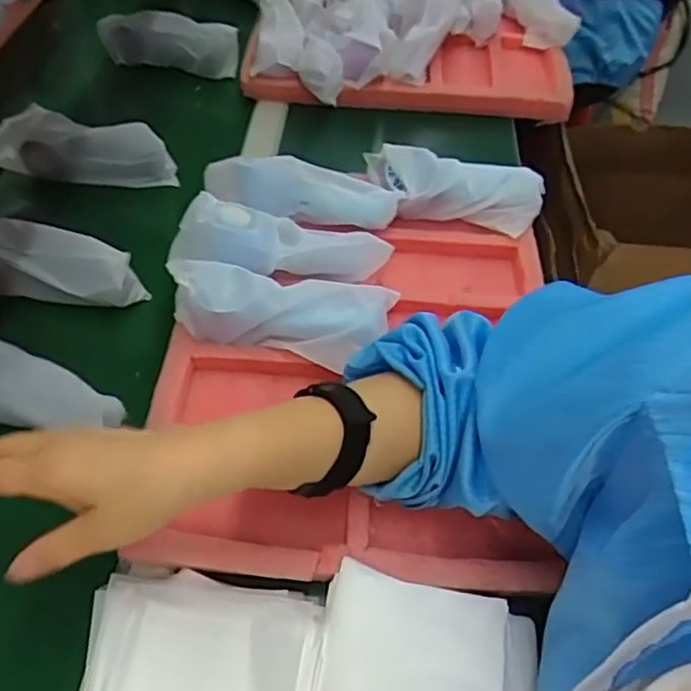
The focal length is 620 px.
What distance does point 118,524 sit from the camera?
340mm

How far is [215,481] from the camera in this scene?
14.02 inches

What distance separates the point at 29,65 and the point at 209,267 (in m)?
0.638

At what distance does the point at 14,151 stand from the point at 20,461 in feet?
1.588

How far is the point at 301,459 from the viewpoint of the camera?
1.241 ft

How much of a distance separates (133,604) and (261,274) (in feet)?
0.929

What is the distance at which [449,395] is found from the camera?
403 millimetres

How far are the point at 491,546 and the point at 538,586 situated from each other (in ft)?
0.150

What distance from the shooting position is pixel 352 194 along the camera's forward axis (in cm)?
61.6

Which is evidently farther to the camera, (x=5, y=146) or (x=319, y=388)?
(x=5, y=146)

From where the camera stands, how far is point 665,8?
147.5cm

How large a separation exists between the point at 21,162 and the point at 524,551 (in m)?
0.662

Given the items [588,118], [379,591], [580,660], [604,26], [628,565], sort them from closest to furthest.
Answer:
[628,565], [580,660], [379,591], [604,26], [588,118]

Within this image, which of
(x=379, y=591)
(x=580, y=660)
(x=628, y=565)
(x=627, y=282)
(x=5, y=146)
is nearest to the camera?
(x=628, y=565)

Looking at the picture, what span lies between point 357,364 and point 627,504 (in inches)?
8.77

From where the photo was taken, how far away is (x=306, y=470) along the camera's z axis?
1.264 ft

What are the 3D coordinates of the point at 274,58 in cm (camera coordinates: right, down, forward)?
(-8.8, -35.3, 76.8)

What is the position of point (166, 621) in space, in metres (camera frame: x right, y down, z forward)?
(-0.116, 0.179, 0.406)

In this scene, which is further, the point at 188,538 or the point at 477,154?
the point at 477,154

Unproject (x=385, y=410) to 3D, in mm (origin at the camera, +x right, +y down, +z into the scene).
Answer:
(27, 45, 428)

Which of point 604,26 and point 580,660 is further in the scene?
point 604,26

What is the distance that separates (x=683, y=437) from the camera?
24.2 centimetres

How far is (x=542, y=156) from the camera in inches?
49.33
